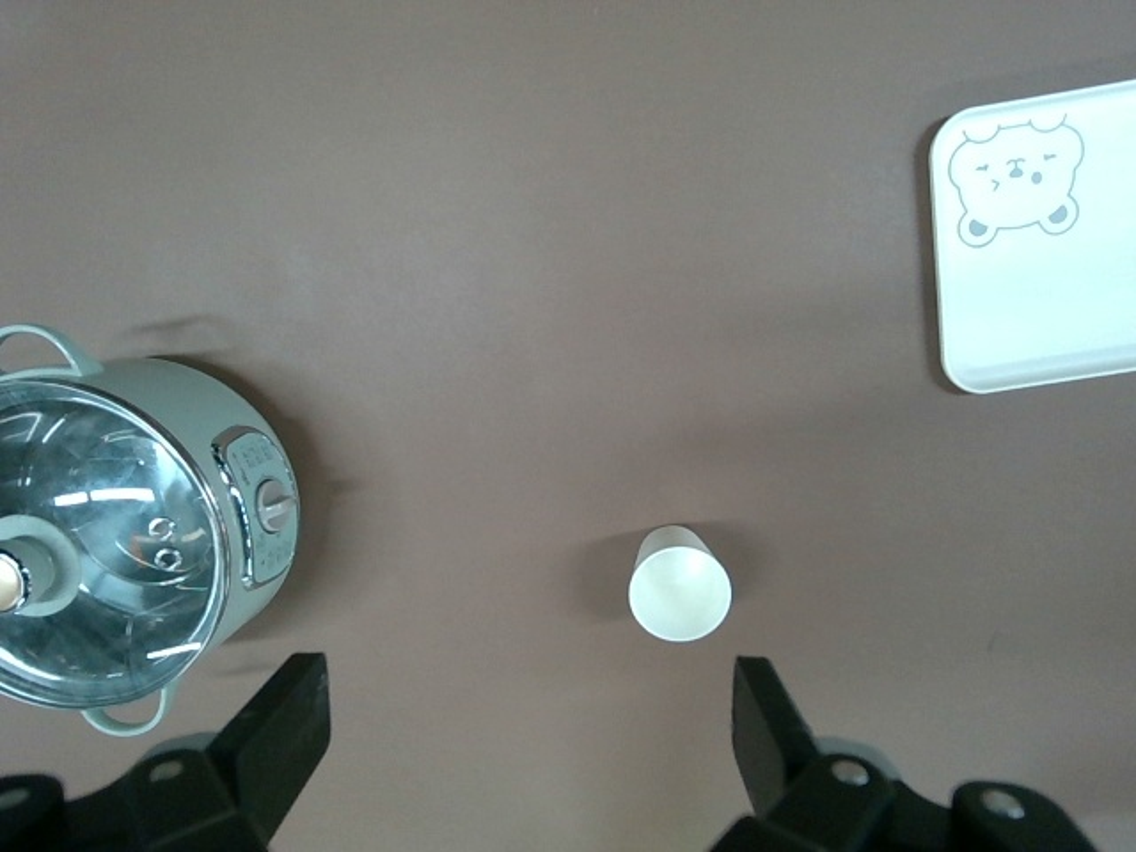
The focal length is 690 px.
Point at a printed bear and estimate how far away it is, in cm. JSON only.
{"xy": [1016, 176], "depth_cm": 53.4}
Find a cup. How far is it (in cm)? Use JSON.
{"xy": [680, 593], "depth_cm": 52.8}
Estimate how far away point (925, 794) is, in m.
0.639
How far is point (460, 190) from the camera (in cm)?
55.2
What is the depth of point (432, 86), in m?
0.538
